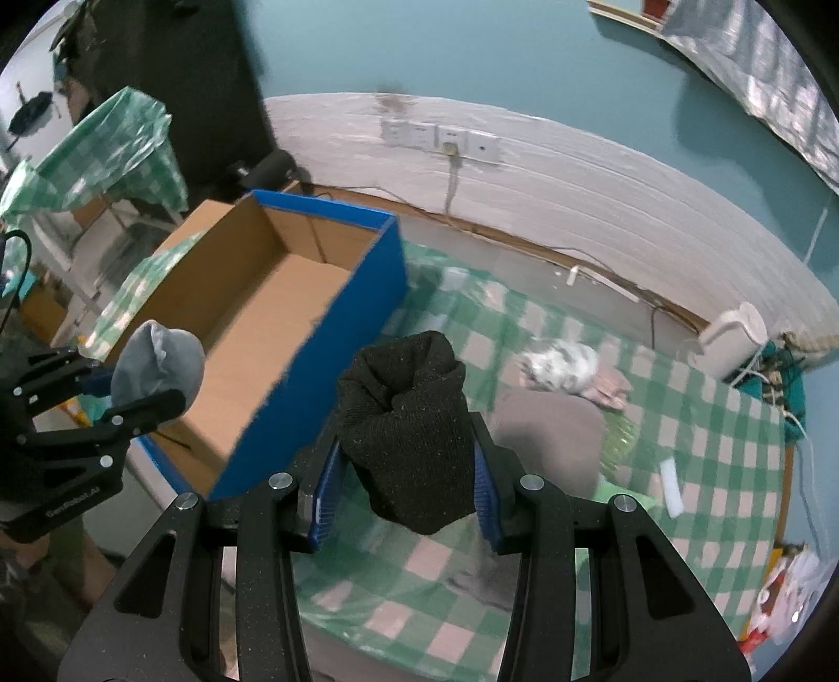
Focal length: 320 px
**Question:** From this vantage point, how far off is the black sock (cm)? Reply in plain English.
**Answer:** Approximately 9.7 centimeters.

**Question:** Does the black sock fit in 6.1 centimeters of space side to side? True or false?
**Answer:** True.

